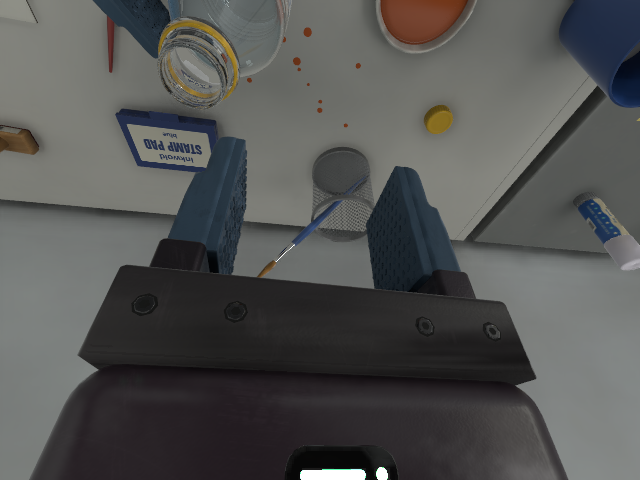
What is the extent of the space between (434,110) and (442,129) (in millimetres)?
26

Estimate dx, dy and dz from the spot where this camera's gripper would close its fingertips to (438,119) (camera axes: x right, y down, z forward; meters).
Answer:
(0.141, -0.118, 0.215)

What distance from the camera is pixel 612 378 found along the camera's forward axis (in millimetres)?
439

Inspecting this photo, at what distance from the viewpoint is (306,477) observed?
0.046 metres

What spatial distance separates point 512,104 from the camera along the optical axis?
343 millimetres

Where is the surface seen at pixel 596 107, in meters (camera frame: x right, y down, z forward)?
(0.327, -0.157, 0.346)

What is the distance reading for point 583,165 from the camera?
0.413 metres

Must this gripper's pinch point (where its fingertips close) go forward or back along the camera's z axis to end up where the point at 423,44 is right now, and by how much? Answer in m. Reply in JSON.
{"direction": "forward", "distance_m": 0.145}

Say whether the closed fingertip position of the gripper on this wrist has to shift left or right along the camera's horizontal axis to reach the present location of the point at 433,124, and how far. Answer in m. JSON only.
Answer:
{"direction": "right", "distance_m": 0.137}

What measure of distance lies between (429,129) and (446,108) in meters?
0.028

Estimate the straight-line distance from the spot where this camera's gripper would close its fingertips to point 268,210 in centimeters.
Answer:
36.6

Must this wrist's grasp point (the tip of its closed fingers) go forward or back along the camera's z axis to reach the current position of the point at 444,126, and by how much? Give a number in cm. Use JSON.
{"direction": "forward", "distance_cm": 22.2}

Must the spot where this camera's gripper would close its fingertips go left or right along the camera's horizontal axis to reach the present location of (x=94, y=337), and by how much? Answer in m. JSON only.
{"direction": "left", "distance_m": 0.039}

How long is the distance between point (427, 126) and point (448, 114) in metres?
0.025

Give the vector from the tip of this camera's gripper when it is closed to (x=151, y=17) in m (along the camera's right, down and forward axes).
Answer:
(-0.099, -0.110, 0.046)

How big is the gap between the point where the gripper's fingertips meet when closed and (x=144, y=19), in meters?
0.151

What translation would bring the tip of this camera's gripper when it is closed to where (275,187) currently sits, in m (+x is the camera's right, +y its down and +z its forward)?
(-0.065, -0.057, 0.316)

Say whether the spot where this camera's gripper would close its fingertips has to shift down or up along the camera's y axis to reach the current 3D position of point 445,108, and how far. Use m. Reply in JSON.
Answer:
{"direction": "up", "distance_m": 0.129}

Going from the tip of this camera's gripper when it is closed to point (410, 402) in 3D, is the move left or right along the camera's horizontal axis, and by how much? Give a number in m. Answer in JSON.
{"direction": "right", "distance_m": 0.020}

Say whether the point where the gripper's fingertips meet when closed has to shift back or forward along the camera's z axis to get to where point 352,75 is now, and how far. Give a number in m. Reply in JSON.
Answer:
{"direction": "forward", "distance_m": 0.188}
